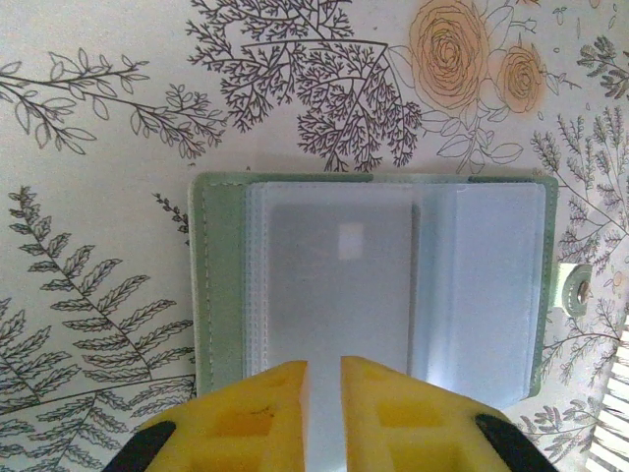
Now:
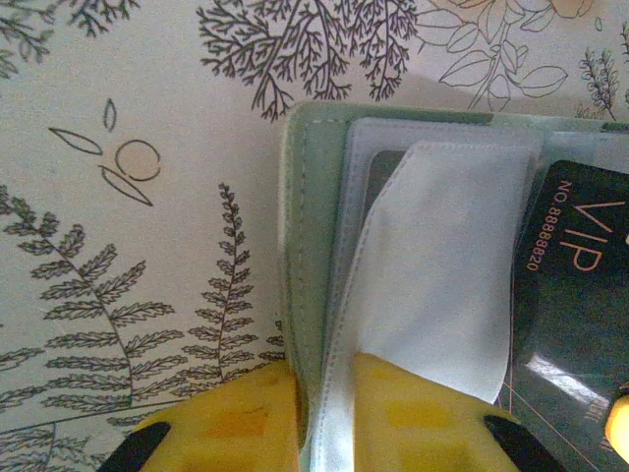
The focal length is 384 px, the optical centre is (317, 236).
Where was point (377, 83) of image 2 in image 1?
[398, 155]
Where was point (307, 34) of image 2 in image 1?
[356, 128]
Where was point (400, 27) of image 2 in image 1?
[411, 121]
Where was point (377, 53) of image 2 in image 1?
[398, 138]
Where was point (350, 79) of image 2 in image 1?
[381, 153]
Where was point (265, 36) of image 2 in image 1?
[333, 129]
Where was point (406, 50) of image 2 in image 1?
[415, 135]
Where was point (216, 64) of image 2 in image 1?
[306, 146]
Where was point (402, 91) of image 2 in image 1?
[414, 161]
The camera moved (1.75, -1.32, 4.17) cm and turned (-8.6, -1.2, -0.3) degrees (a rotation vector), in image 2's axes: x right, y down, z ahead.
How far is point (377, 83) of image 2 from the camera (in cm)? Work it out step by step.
Match in image 1: (398, 155)
Lens distortion: small
Corrected for the turn = (398, 155) rotated by (8.6, 1.2, 0.3) degrees = (411, 92)
Disparity in x = 411 - 377 = 34 px
Pixels from centre = 411 - 317 = 94 px
Depth = (focal length * move right - pixels from centre * move ahead) / disparity = (384 * 1.75 - 94 * 4.17) / 34 = (672 - 391.98) / 34 = 280.02 / 34 = 8.2 cm
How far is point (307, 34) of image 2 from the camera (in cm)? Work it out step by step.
Match in image 1: (356, 128)
Lens distortion: small
Corrected for the turn = (356, 128) rotated by (8.6, 1.2, 0.3) degrees = (367, 62)
Disparity in x = 367 - 307 = 60 px
Pixels from centre = 367 - 317 = 50 px
Depth = (focal length * move right - pixels from centre * move ahead) / disparity = (384 * 1.75 - 50 * 4.17) / 60 = (672 - 208.5) / 60 = 463.5 / 60 = 7.7 cm
